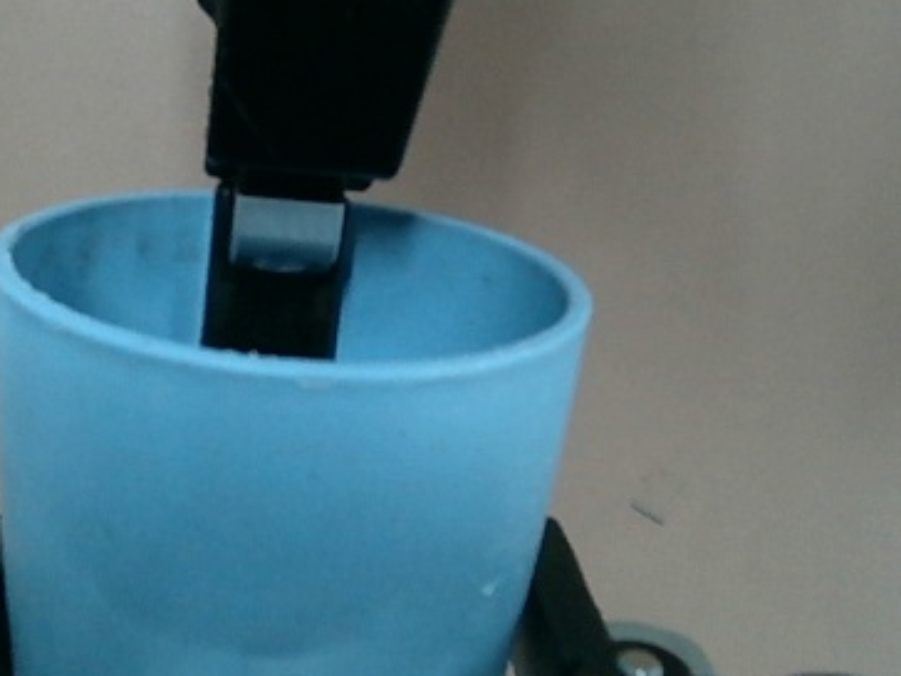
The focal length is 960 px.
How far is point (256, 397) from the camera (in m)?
0.091
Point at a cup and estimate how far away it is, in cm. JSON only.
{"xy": [268, 555], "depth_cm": 9.7}
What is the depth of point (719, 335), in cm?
45.6
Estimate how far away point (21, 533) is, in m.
0.112
